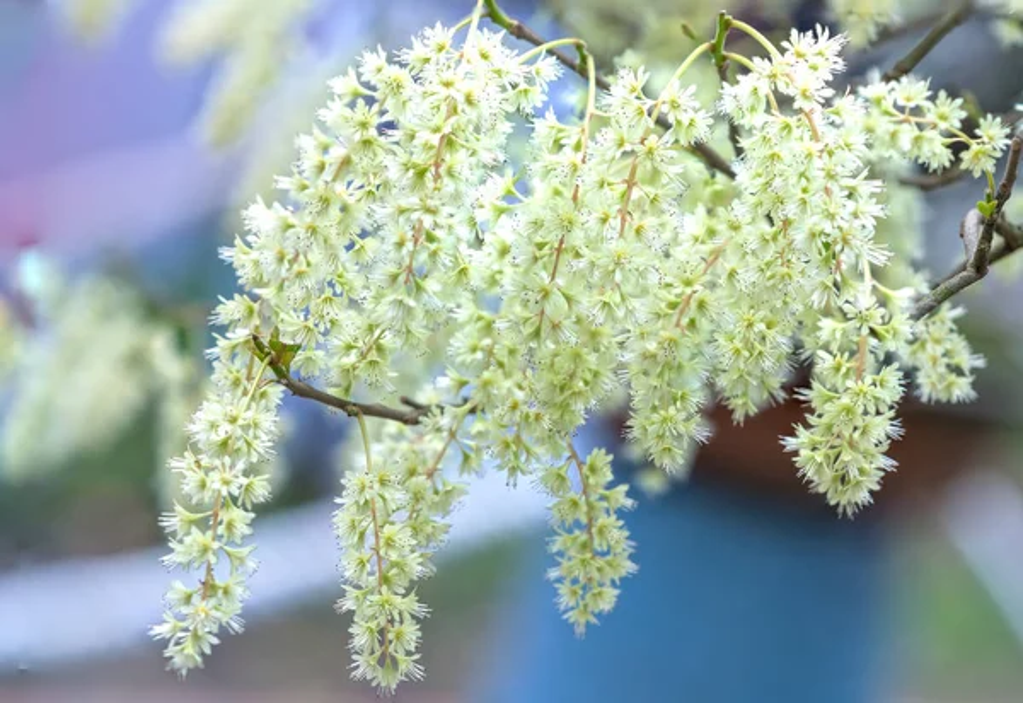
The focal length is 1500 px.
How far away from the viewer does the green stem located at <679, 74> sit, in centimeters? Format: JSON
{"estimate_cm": 34.0}
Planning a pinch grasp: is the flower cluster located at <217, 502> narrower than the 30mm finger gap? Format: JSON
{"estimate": true}
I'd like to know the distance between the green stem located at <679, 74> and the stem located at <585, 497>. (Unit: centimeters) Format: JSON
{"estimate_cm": 10.4}
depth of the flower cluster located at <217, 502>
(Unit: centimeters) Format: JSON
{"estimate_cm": 33.1}
